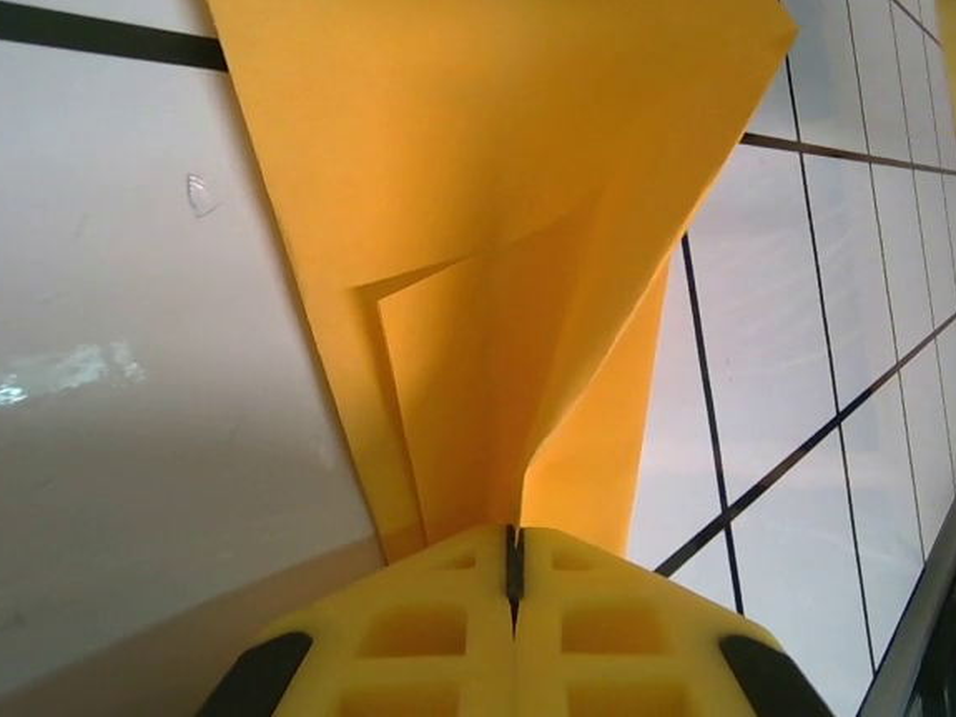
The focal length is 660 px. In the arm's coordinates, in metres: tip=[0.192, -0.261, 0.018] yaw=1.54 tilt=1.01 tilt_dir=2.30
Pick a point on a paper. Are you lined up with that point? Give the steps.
Paper: pixel (496, 108)
Spot straight below the gripper: (459, 551)
Offset right in the image: about 0.007 m
Offset up in the image: about 0.075 m
Image right, in the arm's axes = (cos(yaw), sin(yaw)) = (cos(1.54), sin(1.54)) = (0.031, 1.000)
Image up, in the arm's axes = (-sin(yaw), cos(yaw)) = (-1.000, 0.031)
Move = offset right * image right + offset up * image up = 0.007 * (0.031, 1.000) + 0.075 * (-1.000, 0.031) = (-0.075, 0.009) m
New position = tip + move = (0.192, -0.261) + (-0.075, 0.009) = (0.117, -0.252) m
Length of the move = sqrt((-0.075)^2 + 0.009^2) = 0.076 m
Lined up (within 0.02 m)? 0.076 >= 0.02, so no
